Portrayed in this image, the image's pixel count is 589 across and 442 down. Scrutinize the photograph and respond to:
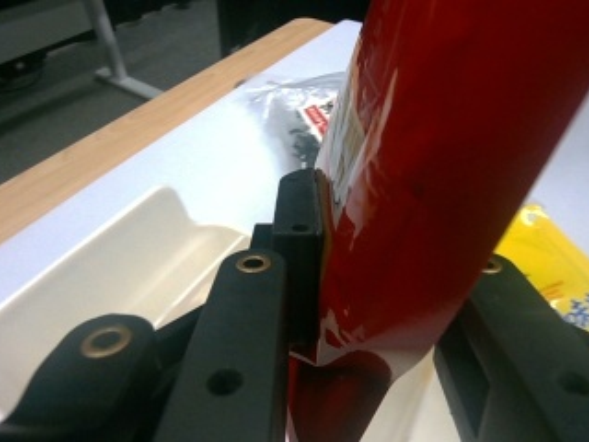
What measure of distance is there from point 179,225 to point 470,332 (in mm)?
199

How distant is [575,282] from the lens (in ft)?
0.85

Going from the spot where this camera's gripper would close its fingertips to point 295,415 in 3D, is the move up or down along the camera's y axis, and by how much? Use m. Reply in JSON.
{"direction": "down", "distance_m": 0.049}

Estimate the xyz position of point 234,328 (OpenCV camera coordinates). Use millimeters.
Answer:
(-9, 17, 62)

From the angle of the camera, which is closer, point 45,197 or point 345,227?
point 345,227

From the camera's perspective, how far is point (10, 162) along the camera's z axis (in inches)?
55.88

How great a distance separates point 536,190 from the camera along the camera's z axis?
13.91 inches

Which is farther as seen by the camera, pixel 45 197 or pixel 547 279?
pixel 45 197

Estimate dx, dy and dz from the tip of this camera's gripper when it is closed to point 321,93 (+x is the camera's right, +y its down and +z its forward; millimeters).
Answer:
(18, -133, 320)

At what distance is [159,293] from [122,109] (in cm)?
163.2

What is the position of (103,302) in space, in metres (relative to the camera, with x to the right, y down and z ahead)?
(-0.098, 0.042, 0.211)

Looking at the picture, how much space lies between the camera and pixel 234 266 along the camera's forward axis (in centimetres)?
7.8

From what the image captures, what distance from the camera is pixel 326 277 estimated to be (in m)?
0.07

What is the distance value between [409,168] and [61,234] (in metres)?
0.34

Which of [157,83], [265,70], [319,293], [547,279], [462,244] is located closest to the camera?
[462,244]

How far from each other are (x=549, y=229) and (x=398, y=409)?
7.37 inches

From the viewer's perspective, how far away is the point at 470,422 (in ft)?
0.22

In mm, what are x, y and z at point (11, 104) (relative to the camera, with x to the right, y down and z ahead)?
(-1144, -475, 1683)

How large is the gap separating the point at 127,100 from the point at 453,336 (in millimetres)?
1861

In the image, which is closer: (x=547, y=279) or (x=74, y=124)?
(x=547, y=279)

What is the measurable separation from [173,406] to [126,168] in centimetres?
36.7

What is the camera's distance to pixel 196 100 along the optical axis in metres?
0.49

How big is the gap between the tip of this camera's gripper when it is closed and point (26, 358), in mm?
163

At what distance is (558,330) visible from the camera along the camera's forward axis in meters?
0.06

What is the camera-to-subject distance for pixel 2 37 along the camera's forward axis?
142.6 centimetres

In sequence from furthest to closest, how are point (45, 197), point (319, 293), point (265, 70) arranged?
point (265, 70), point (45, 197), point (319, 293)

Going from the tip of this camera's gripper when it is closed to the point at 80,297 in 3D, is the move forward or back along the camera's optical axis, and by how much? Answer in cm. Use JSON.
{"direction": "forward", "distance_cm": 9.3}
